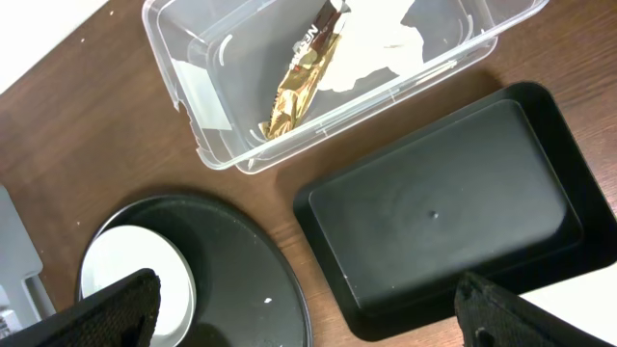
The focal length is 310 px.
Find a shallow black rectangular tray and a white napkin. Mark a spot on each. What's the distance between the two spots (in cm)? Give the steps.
Shallow black rectangular tray: at (453, 212), depth: about 34.0 cm
White napkin: at (387, 48), depth: about 32.7 cm
Difference across the image: about 19.0 cm
Depth difference = 34.0 - 32.7 = 1.3 cm
Straight-line distance = sqrt(difference across the image^2 + depth difference^2) = sqrt(19.0^2 + 1.3^2) = 19.0 cm
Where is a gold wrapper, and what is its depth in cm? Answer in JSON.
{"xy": [304, 78], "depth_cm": 32.8}
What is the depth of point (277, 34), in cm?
37.7
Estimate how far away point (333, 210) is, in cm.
37.5
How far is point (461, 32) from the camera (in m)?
0.33
